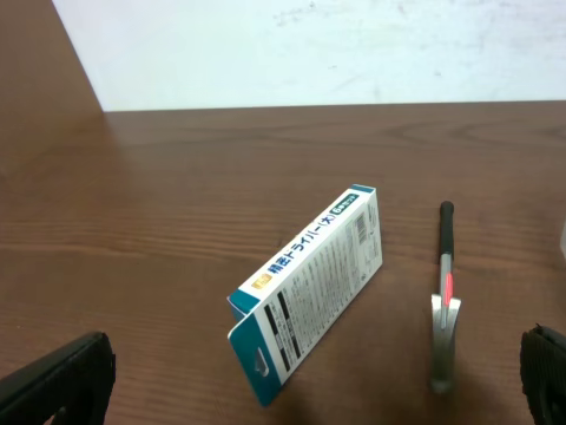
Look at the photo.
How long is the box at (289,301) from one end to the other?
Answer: 0.145 meters
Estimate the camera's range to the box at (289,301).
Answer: 0.230 meters
